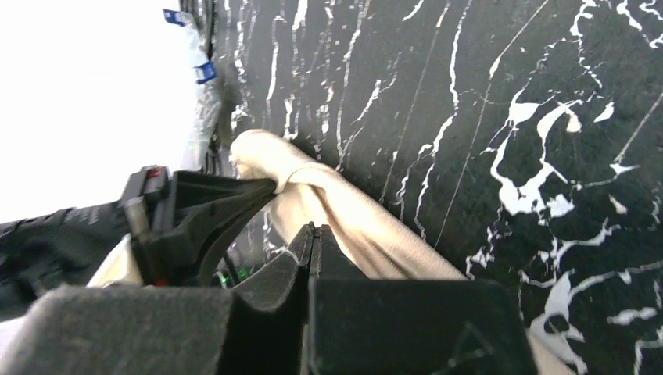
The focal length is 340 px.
**How far is the cloth located at <318, 198> from my fingertips in millimetres? Tell me briefly.**
The Euclidean distance from the gripper fingertips to the cloth located at <318, 198> is 62 mm.

